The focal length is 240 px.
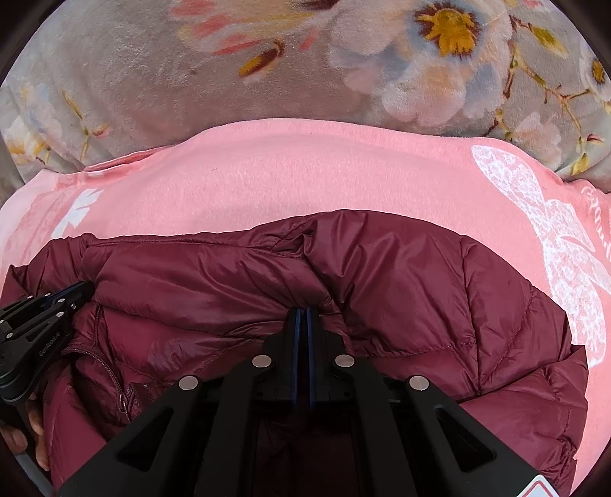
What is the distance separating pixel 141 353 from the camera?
101mm

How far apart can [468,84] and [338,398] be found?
0.310 m

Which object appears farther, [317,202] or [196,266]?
[317,202]

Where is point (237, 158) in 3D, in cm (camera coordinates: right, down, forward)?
(-6.1, -8.6, 19.1)

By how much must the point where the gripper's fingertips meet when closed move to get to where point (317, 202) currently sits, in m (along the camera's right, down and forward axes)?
(0.006, -0.072, 0.024)

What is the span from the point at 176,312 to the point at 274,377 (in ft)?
0.228

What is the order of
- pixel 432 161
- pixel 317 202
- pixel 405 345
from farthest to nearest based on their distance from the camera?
pixel 432 161, pixel 317 202, pixel 405 345

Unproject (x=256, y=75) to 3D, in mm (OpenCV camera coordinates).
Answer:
(-51, -185, 186)

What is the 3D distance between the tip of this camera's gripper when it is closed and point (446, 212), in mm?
122

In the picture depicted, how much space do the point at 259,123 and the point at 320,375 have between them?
25.6 cm

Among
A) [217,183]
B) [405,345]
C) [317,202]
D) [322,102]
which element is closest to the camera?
[405,345]

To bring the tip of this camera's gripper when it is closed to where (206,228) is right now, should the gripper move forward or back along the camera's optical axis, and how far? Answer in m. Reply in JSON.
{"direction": "forward", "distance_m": 0.024}

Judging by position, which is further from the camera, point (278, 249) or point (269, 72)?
point (269, 72)

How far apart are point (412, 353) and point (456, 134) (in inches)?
11.39

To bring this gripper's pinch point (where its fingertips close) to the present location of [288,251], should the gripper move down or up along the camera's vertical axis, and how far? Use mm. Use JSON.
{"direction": "up", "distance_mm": 39}

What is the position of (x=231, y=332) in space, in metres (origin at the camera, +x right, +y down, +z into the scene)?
(-0.037, 0.037, 0.108)

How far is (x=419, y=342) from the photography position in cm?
8.9

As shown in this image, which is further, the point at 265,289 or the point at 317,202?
the point at 317,202

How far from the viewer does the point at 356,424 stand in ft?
0.171

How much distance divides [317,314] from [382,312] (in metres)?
0.028

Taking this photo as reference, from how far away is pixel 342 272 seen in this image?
0.346 ft

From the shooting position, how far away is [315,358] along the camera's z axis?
7.9 cm

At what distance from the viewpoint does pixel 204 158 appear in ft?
0.657

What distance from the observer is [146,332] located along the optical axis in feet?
0.354

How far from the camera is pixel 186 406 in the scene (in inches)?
2.05

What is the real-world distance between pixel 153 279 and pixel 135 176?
0.210 meters

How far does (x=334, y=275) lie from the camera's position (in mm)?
106
